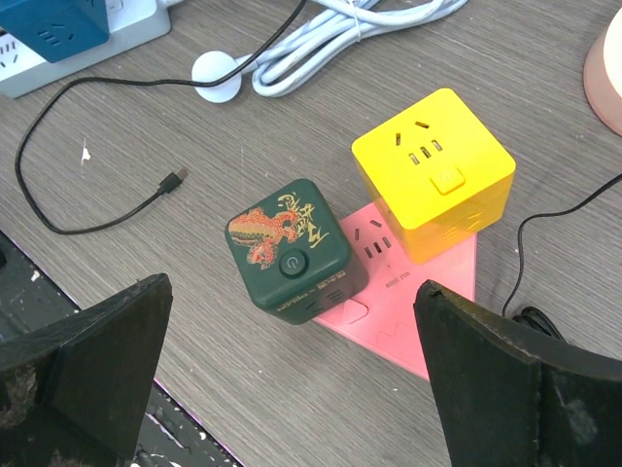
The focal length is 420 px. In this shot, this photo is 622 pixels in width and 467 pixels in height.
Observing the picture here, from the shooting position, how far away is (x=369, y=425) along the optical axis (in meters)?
0.273

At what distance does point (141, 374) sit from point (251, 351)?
180 mm

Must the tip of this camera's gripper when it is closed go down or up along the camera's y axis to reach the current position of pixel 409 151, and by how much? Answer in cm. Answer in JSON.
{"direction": "up", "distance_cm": 6.0}

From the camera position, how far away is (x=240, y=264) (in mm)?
215

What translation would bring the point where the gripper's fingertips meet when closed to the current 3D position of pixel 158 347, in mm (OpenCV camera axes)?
(-44, 18, -10)

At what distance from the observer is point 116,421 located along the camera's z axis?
0.347 feet

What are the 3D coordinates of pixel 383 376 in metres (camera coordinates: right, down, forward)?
(0.048, 0.094, 0.277)

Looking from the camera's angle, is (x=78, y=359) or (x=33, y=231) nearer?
(x=78, y=359)

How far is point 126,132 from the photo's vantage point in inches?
13.80

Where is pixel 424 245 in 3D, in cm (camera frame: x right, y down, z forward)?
(5.9, 0.7, 22.2)

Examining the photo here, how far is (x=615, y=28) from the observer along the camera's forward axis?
0.258 metres

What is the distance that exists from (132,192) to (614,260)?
0.346 metres

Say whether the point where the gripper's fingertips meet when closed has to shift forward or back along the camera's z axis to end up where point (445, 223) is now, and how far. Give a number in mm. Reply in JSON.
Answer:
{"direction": "forward", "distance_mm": 58}

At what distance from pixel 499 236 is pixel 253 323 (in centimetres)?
17.7

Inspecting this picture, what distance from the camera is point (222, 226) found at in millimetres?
318

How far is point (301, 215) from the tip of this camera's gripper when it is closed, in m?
0.072

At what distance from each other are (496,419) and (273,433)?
22.7cm

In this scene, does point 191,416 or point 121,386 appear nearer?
point 121,386

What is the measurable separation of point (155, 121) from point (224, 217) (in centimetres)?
10.7

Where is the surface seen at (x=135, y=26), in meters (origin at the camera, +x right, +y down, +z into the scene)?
(-0.143, -0.169, 0.339)

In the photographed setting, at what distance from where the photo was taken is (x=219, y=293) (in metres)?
0.310

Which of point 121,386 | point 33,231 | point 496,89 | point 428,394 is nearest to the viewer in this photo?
point 121,386

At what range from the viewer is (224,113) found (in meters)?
0.334

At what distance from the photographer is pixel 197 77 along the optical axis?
30.2 centimetres

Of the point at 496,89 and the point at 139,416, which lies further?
the point at 496,89

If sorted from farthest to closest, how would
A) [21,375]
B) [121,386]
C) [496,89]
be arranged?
[496,89] → [121,386] → [21,375]

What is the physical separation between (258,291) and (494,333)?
0.132 meters
